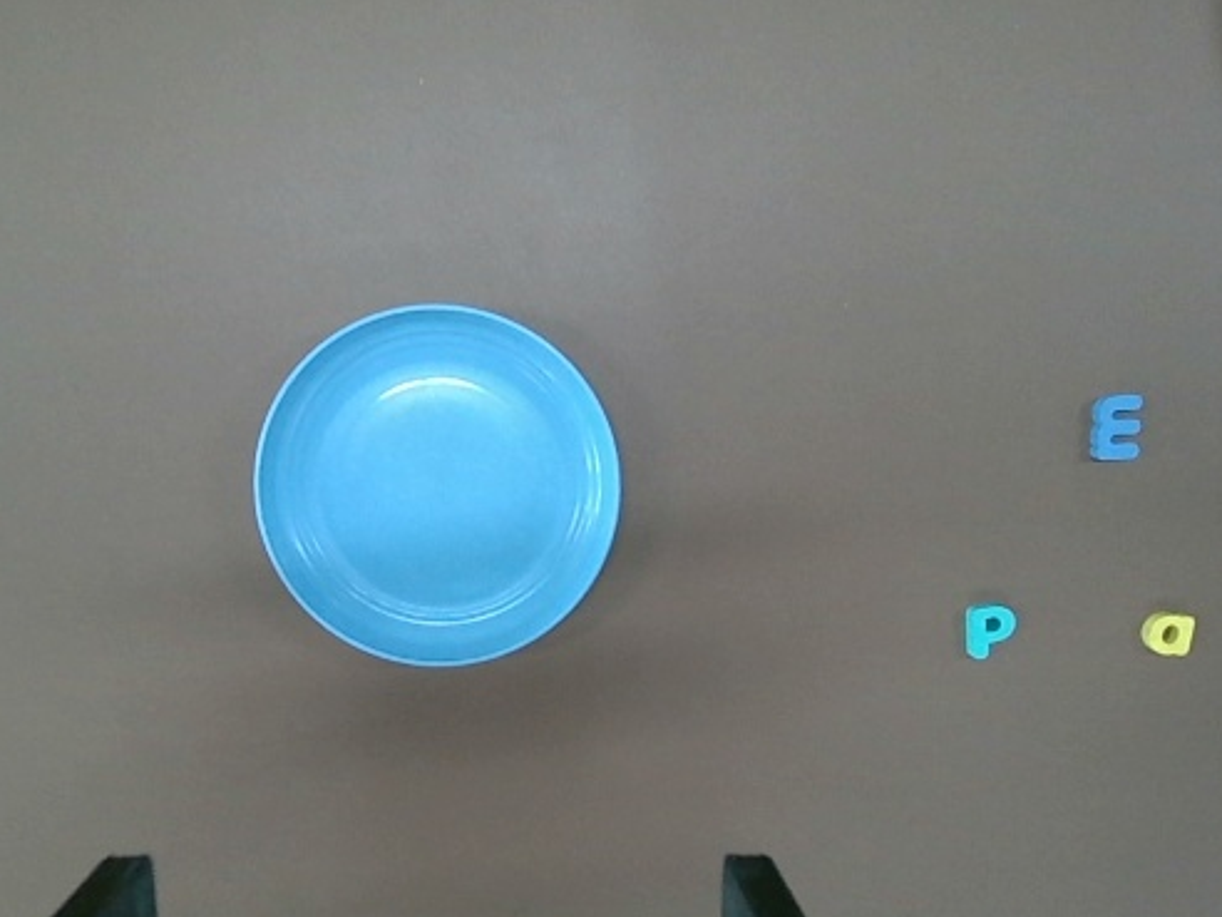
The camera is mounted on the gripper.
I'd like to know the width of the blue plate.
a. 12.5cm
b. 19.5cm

b. 19.5cm

